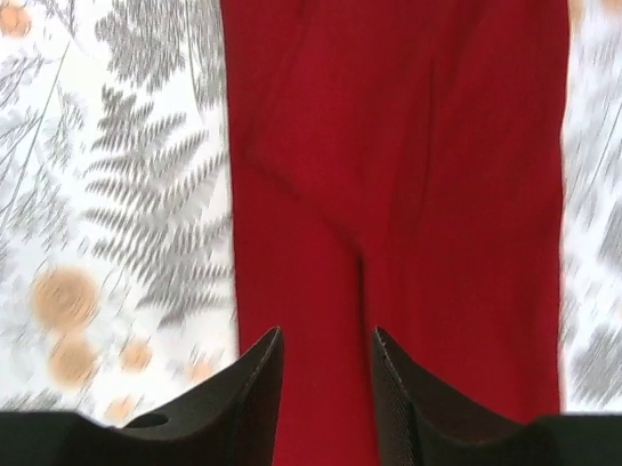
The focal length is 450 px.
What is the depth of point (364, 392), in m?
0.30
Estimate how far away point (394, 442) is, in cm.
9.1
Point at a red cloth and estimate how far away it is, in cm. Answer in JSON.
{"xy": [394, 126], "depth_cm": 28.1}
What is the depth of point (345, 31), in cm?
27.5
